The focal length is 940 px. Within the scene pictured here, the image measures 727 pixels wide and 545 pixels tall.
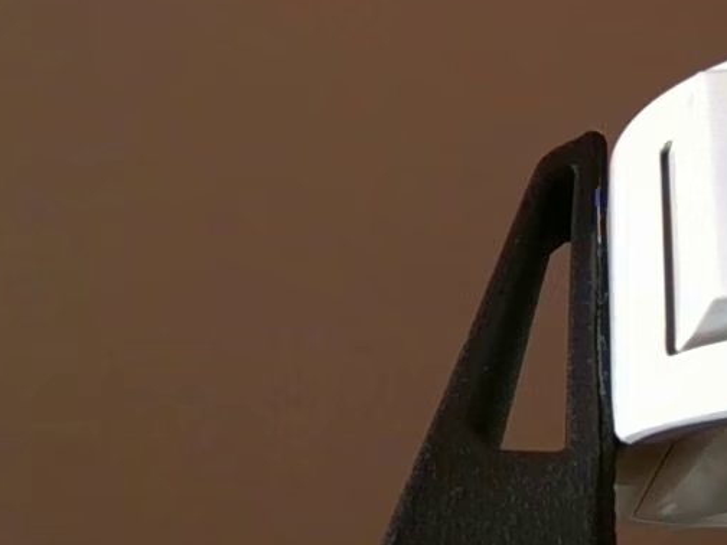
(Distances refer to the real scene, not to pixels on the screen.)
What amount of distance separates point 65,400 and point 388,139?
21.8cm

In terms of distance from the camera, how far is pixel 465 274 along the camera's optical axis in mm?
517

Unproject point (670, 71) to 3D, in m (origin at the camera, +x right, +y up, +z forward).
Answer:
(0.161, 0.107, 0.477)

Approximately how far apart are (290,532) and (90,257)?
189 mm

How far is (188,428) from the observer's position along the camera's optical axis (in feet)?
1.80

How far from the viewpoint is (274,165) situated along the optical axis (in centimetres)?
50.1

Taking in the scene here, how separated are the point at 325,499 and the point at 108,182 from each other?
209 mm

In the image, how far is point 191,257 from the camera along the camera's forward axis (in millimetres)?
518

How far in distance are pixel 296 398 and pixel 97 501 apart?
0.12 meters

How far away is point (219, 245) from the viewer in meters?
0.52

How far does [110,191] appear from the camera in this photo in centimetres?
50.9

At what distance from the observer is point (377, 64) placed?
0.48m

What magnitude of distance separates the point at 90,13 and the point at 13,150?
0.255 feet

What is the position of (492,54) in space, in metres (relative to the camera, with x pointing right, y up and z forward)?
(0.066, 0.113, 0.479)

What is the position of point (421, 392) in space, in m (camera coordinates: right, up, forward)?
(0.034, -0.067, 0.541)

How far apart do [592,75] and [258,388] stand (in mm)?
246

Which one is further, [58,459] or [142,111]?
[58,459]

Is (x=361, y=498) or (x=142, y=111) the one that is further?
(x=361, y=498)

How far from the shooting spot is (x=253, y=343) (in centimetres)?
53.3

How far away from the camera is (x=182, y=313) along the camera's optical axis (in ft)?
1.73
